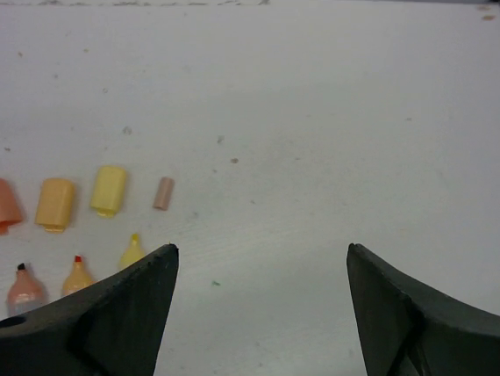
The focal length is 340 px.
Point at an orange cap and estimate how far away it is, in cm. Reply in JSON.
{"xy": [10, 215], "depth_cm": 27.0}
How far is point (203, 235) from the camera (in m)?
0.330
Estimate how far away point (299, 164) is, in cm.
38.3
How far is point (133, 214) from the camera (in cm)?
31.3
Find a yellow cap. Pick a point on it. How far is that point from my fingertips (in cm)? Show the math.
Where the fingertips would meet: at (267, 251), depth: about 14.8 cm
Yellow cap: at (106, 200), depth: about 29.3 cm
Ahead = object depth - fingertip depth = 29.3 - 14.8 = 14.5 cm
Right of the fingertips: about -14.7 cm
Down from the fingertips: about -1.9 cm
Total distance = sqrt(ahead^2 + right^2 + down^2) = sqrt(14.5^2 + (-14.7)^2 + (-1.9)^2) = 20.7 cm
